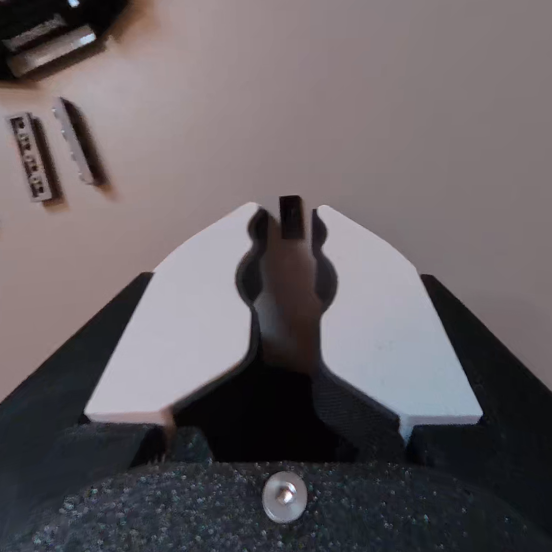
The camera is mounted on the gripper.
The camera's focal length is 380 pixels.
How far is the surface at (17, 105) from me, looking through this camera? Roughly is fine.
Around 5 in.
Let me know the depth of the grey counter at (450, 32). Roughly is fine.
Around 5 in.
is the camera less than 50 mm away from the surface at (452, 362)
No.
